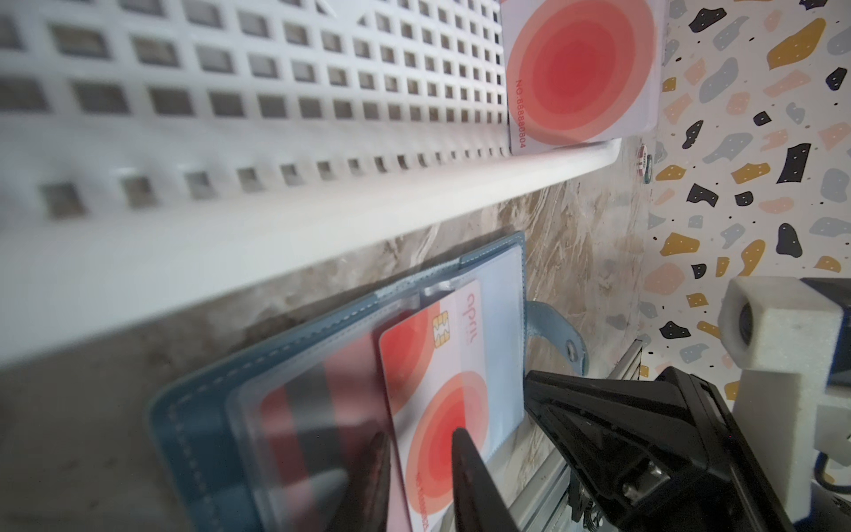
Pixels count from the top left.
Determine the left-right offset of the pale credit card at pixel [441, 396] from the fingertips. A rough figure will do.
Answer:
Right: 0.01 m.
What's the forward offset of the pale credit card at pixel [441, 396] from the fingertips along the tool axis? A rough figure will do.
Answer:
0.02 m.
